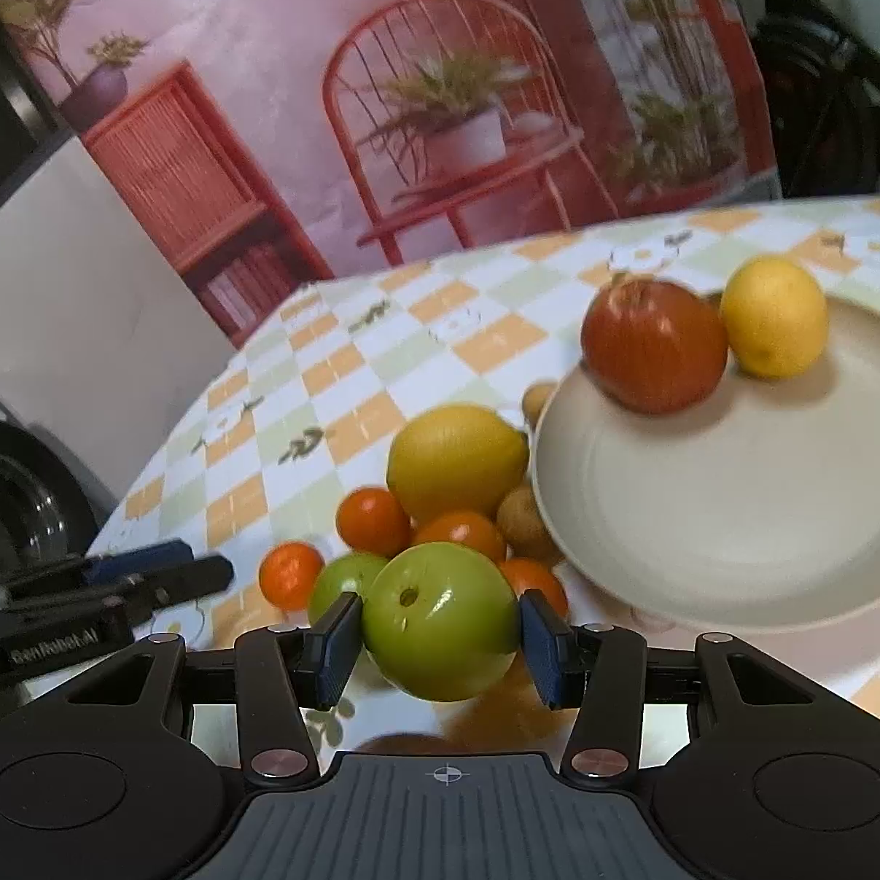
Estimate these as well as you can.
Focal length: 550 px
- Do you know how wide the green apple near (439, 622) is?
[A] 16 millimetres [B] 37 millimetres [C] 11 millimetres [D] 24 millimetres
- B
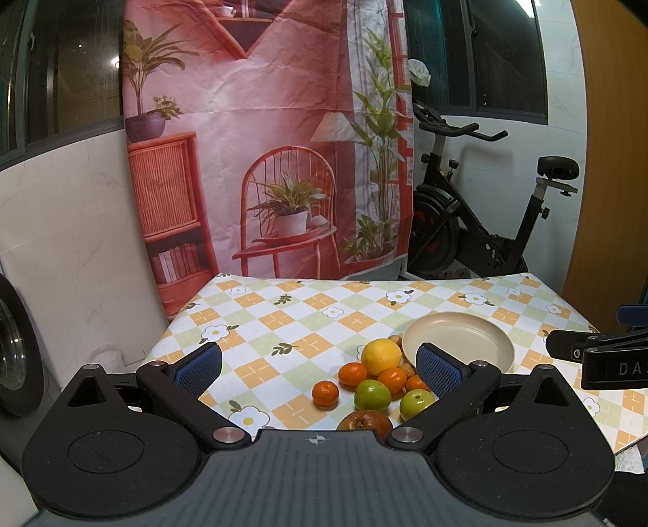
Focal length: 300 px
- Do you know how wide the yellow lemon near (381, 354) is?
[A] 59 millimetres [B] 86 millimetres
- A
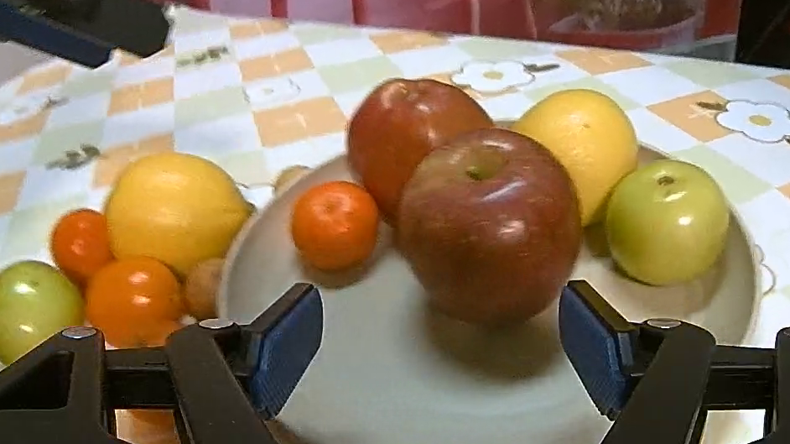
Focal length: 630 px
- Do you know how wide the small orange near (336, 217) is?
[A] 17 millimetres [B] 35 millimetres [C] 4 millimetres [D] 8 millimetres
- B
